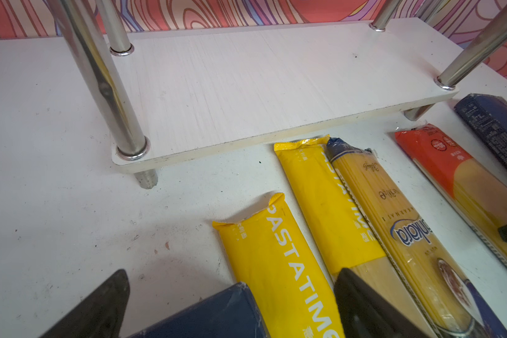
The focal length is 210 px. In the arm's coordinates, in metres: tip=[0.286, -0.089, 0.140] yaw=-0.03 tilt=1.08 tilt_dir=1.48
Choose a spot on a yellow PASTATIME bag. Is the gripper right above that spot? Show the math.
Yellow PASTATIME bag: at (347, 243)
Spot straight below the gripper: (220, 296)
Gap right in the picture ≈ 0.134 m
Gap up in the picture ≈ 0.046 m
Picture right, in the arm's axes = (cos(yaw), sin(yaw)) = (cos(-0.03), sin(-0.03)) = (1.000, -0.030)
Picture up, in the arm's axes = (-sin(yaw), cos(yaw)) = (0.030, 1.000)
Move = gap right × picture right + gap up × picture up = 0.134 × (1.000, -0.030) + 0.046 × (0.030, 1.000) = (0.135, 0.042) m
Goal = tip + move = (0.286, -0.089) + (0.135, 0.042) = (0.421, -0.047) m
Distance to move = √(0.135² + 0.042²) = 0.141 m
Lined up (within 0.02 m)? 0.141 ≥ 0.02, so no
